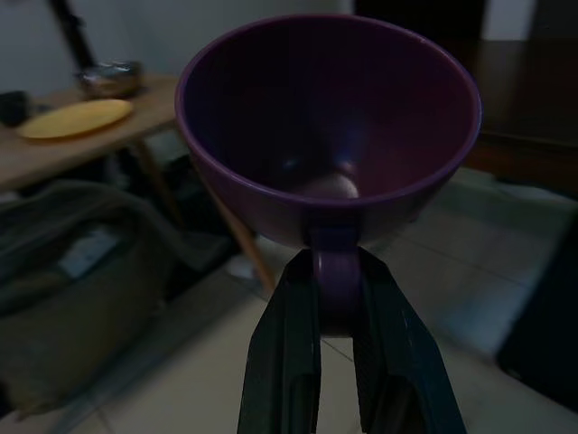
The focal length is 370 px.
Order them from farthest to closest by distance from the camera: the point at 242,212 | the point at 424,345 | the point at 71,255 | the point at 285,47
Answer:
1. the point at 71,255
2. the point at 285,47
3. the point at 242,212
4. the point at 424,345

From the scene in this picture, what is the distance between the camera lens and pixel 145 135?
71.3cm

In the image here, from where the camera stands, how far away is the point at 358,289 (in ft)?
0.272

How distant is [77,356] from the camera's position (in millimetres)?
920

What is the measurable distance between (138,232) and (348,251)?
986mm

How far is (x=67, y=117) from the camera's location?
80.7 centimetres

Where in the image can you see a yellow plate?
[77, 118]

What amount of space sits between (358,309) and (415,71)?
0.085m

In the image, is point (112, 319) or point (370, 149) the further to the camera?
point (112, 319)

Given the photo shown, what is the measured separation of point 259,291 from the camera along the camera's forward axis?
123.0 cm

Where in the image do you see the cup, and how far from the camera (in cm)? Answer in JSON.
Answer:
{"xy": [330, 126], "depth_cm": 15.4}

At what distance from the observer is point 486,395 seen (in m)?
0.857

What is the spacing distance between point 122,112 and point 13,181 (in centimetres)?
25.5

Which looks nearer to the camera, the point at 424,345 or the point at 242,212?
the point at 424,345

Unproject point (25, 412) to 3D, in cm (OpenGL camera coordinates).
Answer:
(-69.1, -53.2, -97.5)

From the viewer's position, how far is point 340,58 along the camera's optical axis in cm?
13.5

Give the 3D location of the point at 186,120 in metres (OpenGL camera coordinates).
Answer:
(-0.026, 0.023, -0.093)

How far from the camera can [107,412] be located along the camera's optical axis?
3.108 ft
